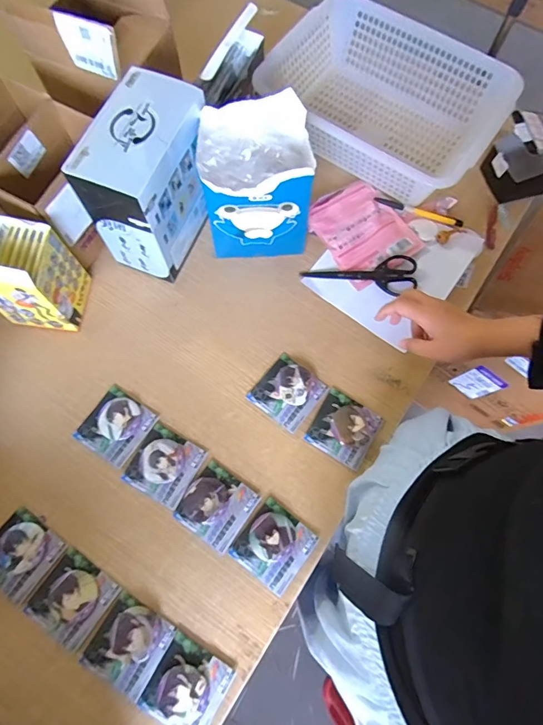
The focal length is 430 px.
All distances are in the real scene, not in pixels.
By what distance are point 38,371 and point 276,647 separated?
94.0 cm

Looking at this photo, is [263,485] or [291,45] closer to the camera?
[263,485]

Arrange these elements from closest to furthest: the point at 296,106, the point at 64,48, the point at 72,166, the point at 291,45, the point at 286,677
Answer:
1. the point at 72,166
2. the point at 296,106
3. the point at 64,48
4. the point at 291,45
5. the point at 286,677

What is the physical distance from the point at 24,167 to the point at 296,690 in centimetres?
126.4

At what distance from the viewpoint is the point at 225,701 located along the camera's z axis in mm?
486

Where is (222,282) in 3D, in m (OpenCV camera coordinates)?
(-0.074, -0.121, 0.647)

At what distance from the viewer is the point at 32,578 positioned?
0.516m

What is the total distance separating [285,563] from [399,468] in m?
0.200

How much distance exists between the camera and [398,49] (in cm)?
71.2

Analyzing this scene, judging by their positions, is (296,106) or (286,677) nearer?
(296,106)

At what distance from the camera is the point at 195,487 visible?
54.9cm

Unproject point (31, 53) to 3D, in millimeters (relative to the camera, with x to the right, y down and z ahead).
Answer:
(-339, -438, 604)

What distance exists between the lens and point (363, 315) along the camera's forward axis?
2.081 ft

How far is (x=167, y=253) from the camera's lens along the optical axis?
23.26 inches

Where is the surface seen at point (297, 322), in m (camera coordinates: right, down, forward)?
(0.039, -0.060, 0.635)

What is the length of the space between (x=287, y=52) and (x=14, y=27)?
0.391 m

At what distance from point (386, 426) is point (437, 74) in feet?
1.934

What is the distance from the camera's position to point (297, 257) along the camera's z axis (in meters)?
0.659

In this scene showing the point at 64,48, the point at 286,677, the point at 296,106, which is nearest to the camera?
the point at 296,106

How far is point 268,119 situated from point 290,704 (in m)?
1.289

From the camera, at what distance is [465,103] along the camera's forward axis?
70.7cm

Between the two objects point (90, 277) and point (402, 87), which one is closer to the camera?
point (90, 277)

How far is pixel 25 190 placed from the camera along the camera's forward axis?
0.584m
